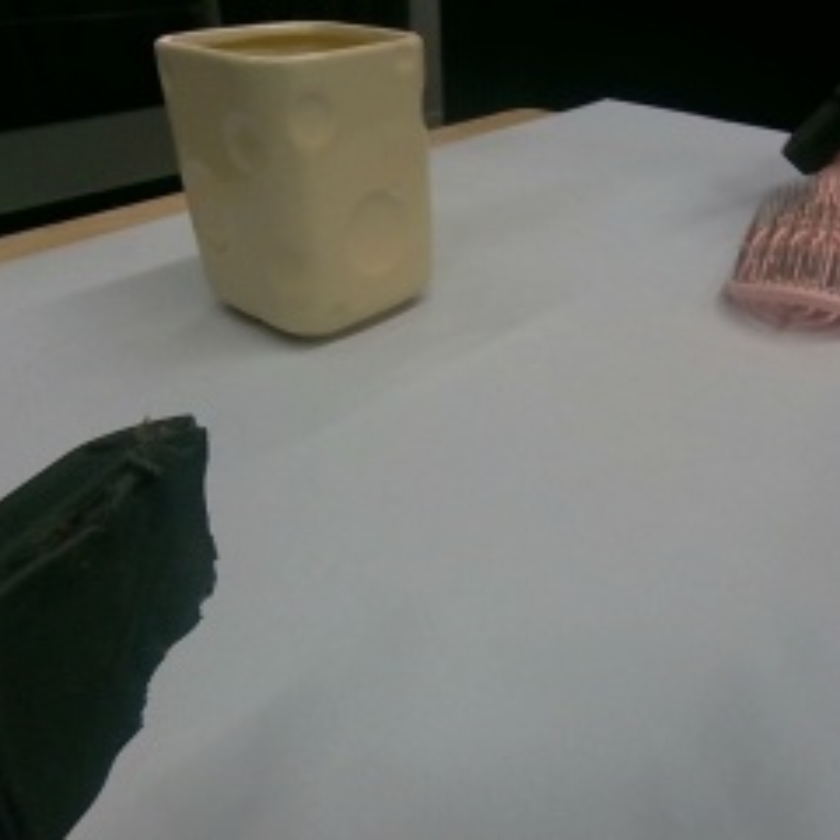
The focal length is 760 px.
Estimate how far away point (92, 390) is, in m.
0.28
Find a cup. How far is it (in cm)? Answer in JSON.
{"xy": [292, 96], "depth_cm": 25.8}
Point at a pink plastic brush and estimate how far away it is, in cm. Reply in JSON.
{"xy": [813, 274], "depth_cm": 33.4}
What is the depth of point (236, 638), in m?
0.19
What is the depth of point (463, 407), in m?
0.28
